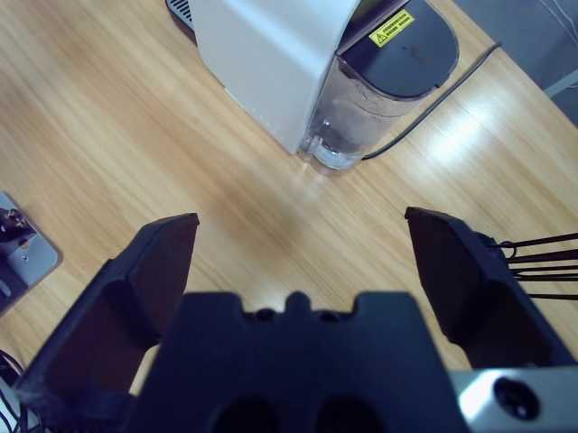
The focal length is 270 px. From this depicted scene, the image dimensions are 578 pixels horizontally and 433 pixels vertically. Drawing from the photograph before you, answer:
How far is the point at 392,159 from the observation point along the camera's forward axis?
1.237 feet

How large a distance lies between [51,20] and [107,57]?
3.86 inches

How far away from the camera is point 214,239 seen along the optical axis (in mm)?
315

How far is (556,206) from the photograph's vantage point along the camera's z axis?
0.41 metres

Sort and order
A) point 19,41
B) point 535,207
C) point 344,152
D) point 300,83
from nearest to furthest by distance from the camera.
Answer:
1. point 300,83
2. point 344,152
3. point 19,41
4. point 535,207

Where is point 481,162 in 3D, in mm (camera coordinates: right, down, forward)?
(279, -101, 403)

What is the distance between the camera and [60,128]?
30.7 centimetres

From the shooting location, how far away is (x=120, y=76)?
1.083 feet

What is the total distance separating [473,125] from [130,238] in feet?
1.65

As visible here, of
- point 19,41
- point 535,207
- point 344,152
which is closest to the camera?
point 344,152

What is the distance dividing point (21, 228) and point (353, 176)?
0.37 meters

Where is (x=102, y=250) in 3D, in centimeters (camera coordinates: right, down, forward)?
(-21.2, 2.3, 29.2)

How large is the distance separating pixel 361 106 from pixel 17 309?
390 millimetres

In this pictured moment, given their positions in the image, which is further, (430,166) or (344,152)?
(430,166)

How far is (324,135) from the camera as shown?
0.28 metres

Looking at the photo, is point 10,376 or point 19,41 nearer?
point 10,376

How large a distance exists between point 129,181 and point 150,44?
0.620 ft

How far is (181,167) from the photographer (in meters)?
0.32

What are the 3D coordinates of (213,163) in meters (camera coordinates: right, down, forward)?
(-0.103, -0.081, 0.331)

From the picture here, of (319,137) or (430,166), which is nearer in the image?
(319,137)

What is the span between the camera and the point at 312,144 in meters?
0.31

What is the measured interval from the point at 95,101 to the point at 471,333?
42.3 centimetres

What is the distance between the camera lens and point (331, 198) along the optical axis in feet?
1.15
